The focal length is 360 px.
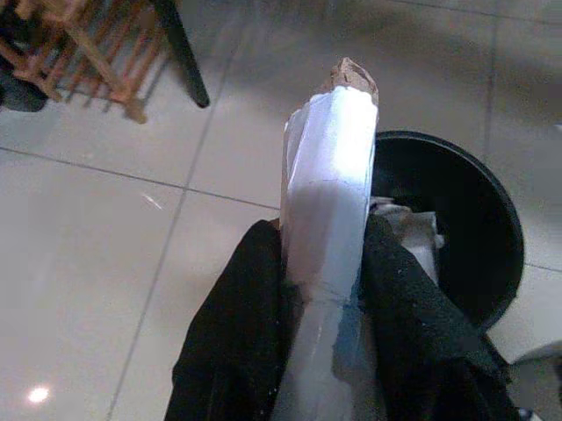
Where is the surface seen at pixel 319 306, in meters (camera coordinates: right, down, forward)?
(0.006, 0.018, 0.065)

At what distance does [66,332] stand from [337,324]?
69.1 cm

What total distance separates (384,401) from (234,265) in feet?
0.121

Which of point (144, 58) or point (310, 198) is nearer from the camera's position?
point (310, 198)

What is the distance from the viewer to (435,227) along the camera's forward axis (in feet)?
1.674

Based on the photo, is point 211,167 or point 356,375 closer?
point 356,375

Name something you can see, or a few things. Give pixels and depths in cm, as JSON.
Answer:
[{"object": "silvery wrapper", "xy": [325, 229], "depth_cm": 7.1}]

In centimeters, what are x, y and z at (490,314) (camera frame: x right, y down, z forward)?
(21.0, 10.7, 36.6)

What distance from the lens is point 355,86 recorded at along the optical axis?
0.282 ft

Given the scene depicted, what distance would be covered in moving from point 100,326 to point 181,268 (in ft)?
0.544

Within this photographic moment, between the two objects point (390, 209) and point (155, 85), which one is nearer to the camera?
point (390, 209)

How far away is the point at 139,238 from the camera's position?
65.2cm

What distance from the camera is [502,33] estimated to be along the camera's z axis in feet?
2.639

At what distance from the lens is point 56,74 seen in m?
0.663

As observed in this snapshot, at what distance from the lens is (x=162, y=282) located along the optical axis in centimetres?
62.8

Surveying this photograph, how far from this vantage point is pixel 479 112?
0.725 meters

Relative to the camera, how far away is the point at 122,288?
0.625 m

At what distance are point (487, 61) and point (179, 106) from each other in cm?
67.4
